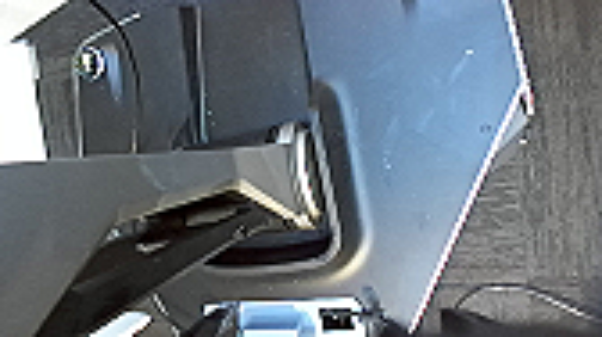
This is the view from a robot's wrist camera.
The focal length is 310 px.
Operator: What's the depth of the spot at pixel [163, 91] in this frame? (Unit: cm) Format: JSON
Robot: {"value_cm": 48.3}
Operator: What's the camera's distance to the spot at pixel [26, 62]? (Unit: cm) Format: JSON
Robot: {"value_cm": 86.1}
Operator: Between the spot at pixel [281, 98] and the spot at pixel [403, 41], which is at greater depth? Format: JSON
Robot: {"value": "spot at pixel [281, 98]"}
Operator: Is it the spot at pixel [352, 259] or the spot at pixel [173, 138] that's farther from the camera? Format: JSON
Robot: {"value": "spot at pixel [173, 138]"}
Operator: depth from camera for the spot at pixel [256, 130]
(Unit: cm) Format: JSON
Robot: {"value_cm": 43.9}
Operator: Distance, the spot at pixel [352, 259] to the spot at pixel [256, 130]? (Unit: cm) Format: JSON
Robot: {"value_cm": 21.4}
